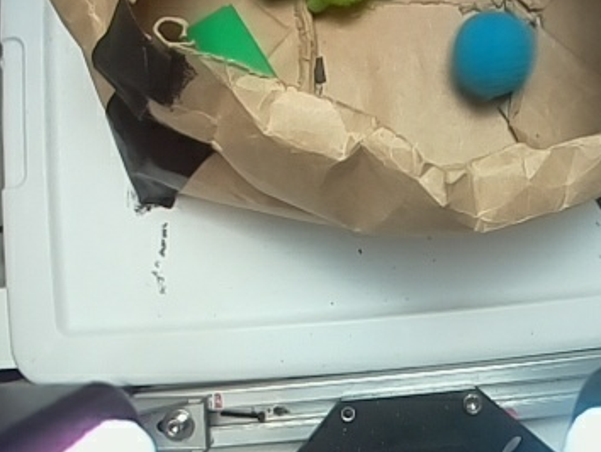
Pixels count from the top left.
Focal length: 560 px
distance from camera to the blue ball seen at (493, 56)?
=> Approximately 26.4 cm
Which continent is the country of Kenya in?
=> Kenya is in Africa.
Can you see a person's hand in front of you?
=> No, there's no hand in view.
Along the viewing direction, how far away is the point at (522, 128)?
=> Approximately 28.0 cm
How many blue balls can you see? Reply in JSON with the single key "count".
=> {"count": 1}
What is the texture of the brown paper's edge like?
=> The brown paper's edge is crumpled and creased.
